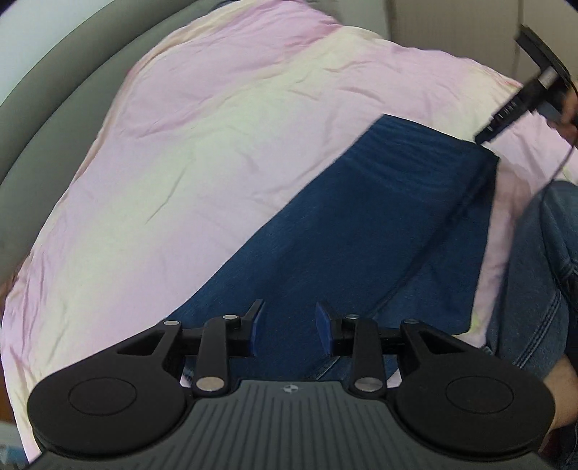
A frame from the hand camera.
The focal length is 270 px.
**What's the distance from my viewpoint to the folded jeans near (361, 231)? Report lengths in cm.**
34.1 centimeters from the camera.

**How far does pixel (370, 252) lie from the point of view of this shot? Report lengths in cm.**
That's 32.5 centimeters.

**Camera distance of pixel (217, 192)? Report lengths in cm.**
Approximately 45.4 centimeters.

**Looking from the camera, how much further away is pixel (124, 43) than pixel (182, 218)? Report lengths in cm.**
Depth difference is 23.0 centimeters.

